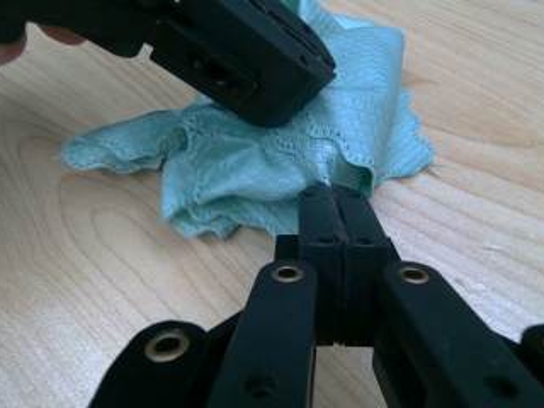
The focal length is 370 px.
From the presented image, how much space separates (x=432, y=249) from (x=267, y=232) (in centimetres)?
5.3

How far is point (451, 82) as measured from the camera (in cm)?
15.1

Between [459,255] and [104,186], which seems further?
[104,186]

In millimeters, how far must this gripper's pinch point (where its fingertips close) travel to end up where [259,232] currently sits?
21

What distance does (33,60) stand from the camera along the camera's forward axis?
179mm

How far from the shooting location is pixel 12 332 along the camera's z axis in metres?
0.114

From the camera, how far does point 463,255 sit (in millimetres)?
112

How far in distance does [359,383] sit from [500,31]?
6.62 inches

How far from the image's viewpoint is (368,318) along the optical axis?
7.4 centimetres

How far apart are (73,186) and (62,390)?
69mm

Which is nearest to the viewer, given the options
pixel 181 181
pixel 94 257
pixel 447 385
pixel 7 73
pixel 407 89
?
pixel 447 385

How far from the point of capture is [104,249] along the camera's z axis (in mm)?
125

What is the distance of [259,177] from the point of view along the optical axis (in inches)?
3.81

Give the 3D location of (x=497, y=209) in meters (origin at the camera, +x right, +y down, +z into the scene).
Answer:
(0.076, 0.002, 0.119)

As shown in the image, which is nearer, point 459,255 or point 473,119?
point 459,255

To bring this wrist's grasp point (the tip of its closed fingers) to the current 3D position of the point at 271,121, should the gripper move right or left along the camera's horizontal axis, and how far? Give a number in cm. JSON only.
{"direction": "left", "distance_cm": 1.7}

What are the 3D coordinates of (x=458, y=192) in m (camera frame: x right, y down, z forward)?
(0.065, -0.004, 0.124)

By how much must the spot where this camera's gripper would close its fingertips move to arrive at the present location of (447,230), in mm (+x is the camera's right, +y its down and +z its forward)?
(41, 2, 6)

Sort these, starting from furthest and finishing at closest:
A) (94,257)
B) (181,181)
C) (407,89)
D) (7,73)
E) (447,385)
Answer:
(7,73)
(407,89)
(94,257)
(181,181)
(447,385)

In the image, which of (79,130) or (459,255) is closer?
(459,255)

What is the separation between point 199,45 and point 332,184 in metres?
0.046

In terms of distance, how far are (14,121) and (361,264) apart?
0.522 ft

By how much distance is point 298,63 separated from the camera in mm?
84

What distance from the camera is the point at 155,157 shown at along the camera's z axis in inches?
5.36

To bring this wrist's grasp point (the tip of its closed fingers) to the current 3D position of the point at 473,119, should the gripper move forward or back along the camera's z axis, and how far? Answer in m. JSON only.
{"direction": "forward", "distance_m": 0.028}

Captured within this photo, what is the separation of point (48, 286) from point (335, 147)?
9.9cm

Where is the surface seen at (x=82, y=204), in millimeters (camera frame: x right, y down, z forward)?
(-67, 0, 135)
